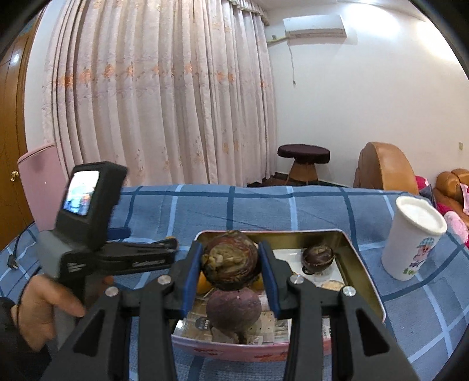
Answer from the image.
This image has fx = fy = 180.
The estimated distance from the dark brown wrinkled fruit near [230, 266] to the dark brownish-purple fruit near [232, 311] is 6.2 centimetres.
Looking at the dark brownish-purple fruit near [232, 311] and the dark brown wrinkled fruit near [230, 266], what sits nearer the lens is the dark brown wrinkled fruit.
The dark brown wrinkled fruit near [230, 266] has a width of 3.6 centimetres.
